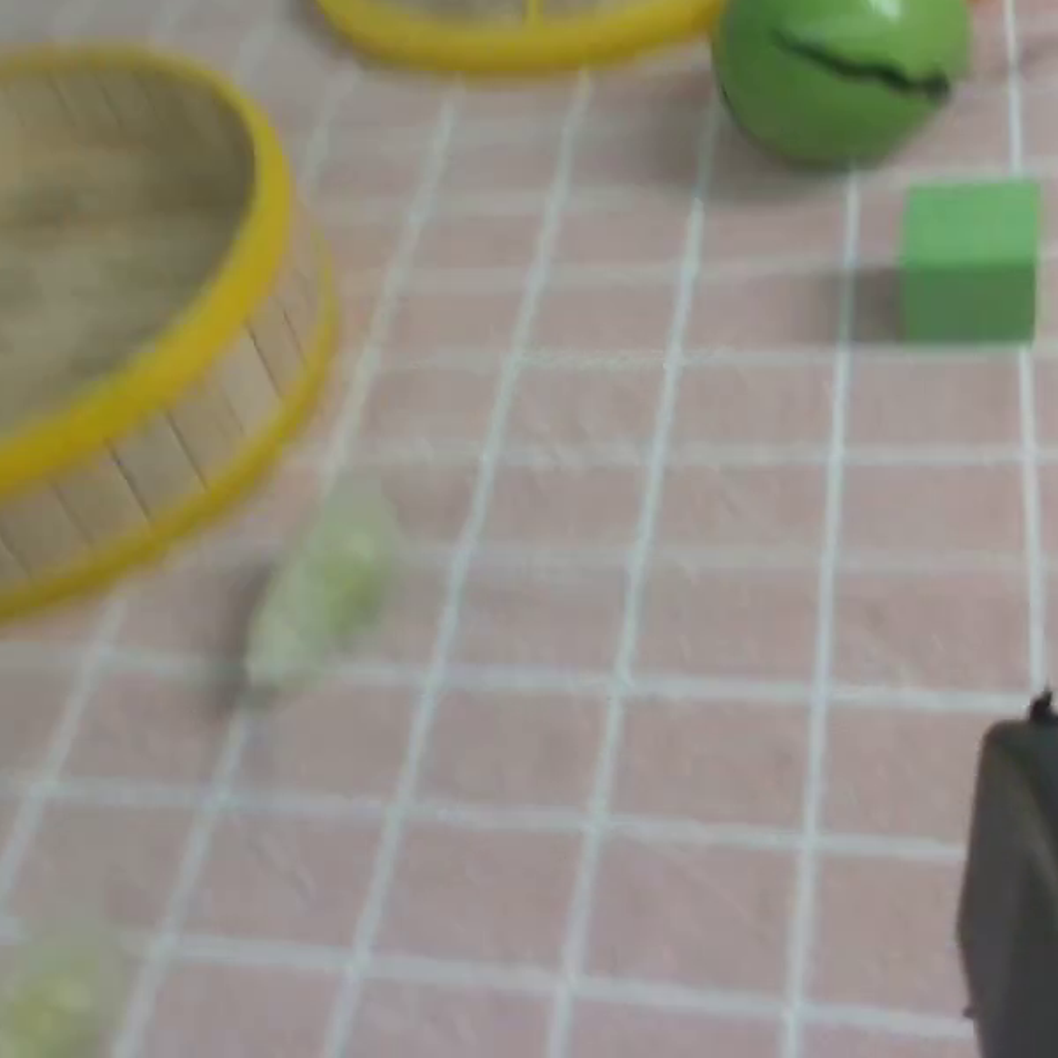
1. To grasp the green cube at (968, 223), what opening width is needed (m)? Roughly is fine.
approx. 0.04 metres
